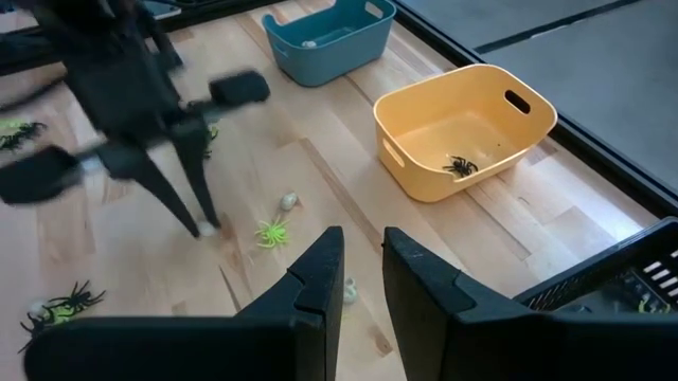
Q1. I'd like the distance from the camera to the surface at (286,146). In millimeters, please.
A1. 363 mm

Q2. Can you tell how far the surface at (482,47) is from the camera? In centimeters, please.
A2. 196.3 cm

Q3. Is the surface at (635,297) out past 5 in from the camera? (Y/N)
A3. Y

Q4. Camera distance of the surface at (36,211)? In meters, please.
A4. 0.316 m

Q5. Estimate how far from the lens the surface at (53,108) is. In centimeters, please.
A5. 40.3 cm

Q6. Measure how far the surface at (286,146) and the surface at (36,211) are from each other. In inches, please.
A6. 9.5 in

